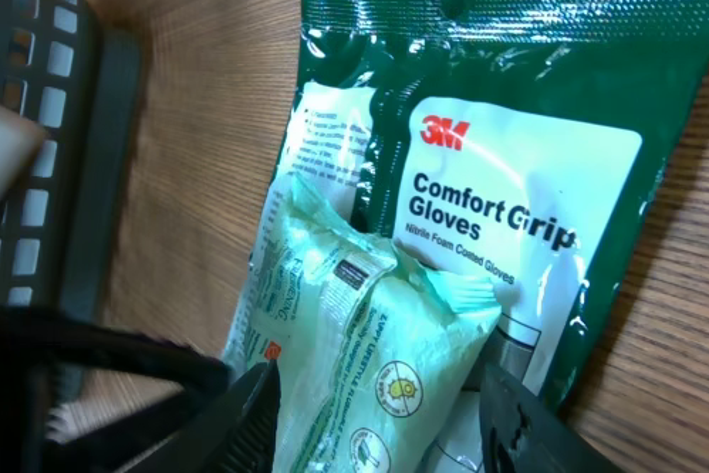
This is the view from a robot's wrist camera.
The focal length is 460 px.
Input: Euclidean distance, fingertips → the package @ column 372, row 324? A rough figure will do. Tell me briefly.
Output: Something like 2cm.
